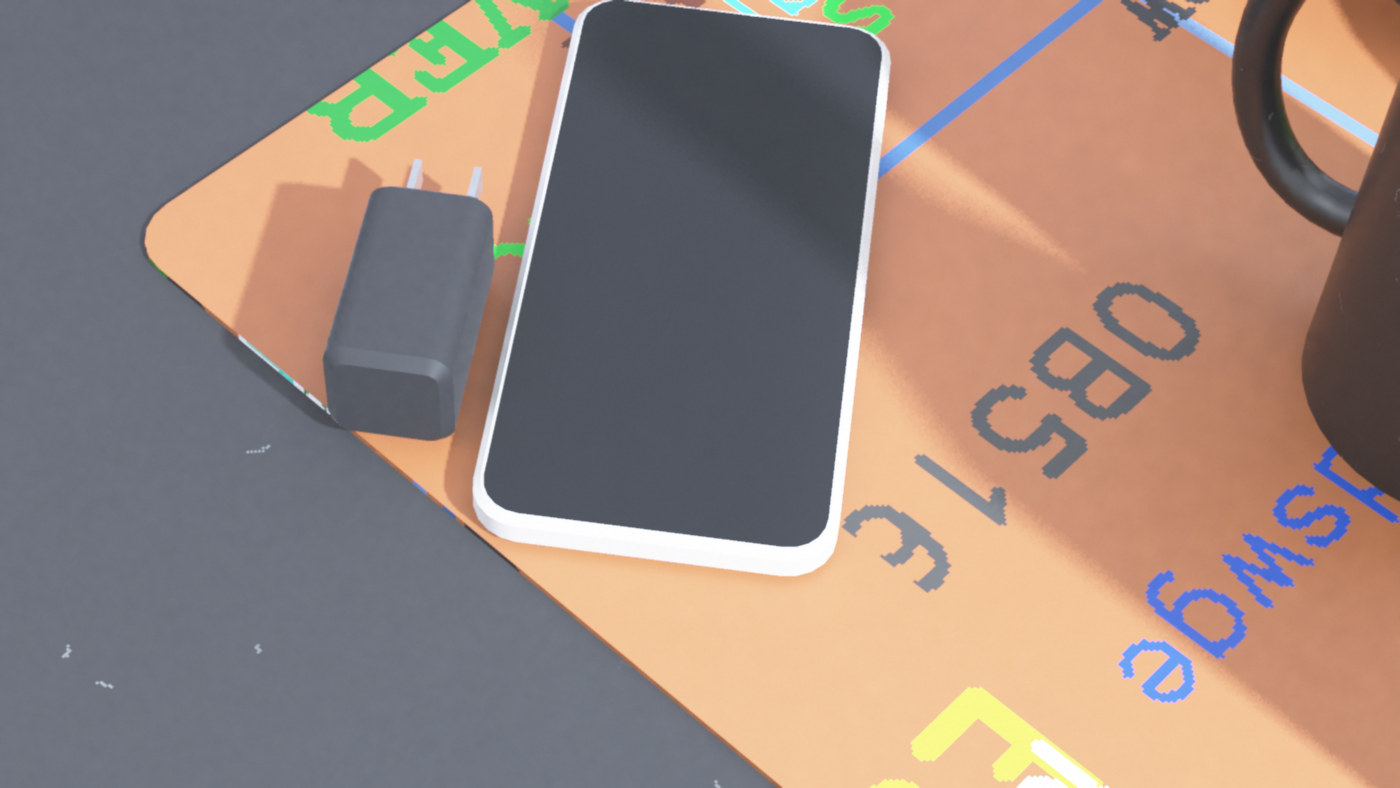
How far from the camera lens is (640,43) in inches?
22.59

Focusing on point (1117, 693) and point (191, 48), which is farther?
point (191, 48)

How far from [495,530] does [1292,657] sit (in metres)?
0.154

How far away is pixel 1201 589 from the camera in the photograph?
0.500 metres

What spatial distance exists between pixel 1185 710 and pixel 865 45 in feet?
0.573

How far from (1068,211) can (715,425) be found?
4.05 inches

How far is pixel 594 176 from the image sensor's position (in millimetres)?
549

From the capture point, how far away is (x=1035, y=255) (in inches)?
21.70

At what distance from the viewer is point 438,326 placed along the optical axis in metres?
0.499

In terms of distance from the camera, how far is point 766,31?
0.578m

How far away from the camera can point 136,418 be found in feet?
1.692

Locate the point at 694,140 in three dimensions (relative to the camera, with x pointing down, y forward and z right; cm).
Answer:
(-5.5, 55.6, -0.1)

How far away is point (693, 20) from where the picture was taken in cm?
57.9

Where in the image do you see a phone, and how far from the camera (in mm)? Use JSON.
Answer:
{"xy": [691, 292], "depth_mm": 530}

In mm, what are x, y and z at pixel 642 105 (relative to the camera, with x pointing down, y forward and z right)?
(-63, 562, -13)

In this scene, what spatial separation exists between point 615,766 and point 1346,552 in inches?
5.95

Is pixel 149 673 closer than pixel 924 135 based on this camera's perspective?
Yes

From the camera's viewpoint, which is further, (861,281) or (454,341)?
(861,281)
